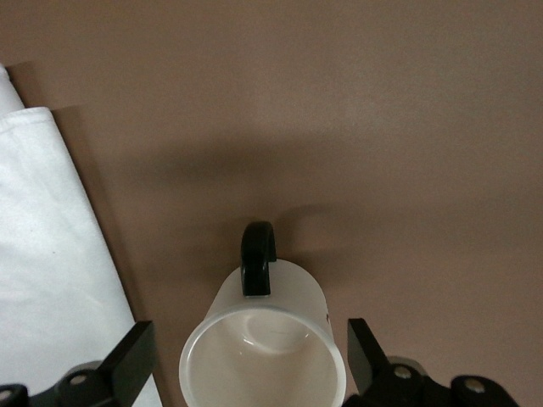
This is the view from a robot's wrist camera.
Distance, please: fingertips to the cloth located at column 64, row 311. Measured from the fingertips, the cloth located at column 64, row 311 is 20.6 cm away.
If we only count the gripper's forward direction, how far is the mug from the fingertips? The axial distance from the jaws to the mug is 10.1 cm.
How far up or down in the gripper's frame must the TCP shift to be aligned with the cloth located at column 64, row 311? The up/down move of the end effector in its own frame that lines it up with the cloth located at column 64, row 311 is 4.5 cm down.
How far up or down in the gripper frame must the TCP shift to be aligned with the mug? The end-effector-frame vertical offset from the gripper line to the mug comes out to 7.3 cm down.
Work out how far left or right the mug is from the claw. Compared with the fingertips, the mug sits off to the side by 0.4 cm right.
